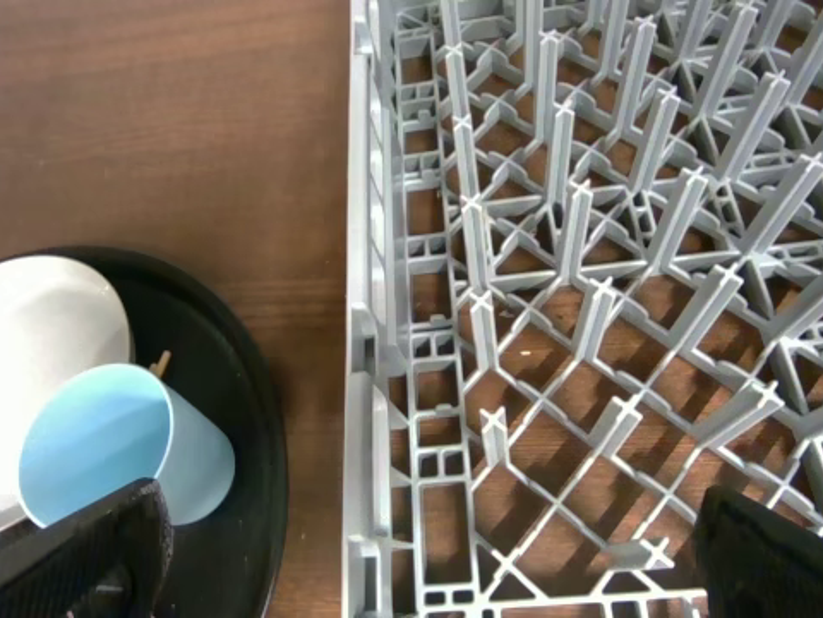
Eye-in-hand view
> Give me the range from the camera to the blue cup. No need to be exact. Tell me briefly.
Roughly 292 mm from the viewpoint.
> how much to nudge the hand left or right for the shallow black tray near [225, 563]
No need to be exact. Answer in a sentence.
My estimate is 113 mm left.
> Quick one: lateral offset from the jaws to the blue cup? No need to be exact. Tell me briefly.
164 mm left or so.
> Relative to my fingertips, how far to the side is the dishwasher rack near [705, 155]? No need to be exact. Answer in a sentence.
It's 179 mm right.
> Along the approach vector, what's the offset from the TCP to the shallow black tray? No need to be exact. Answer in a sentence.
The shallow black tray is 146 mm ahead.
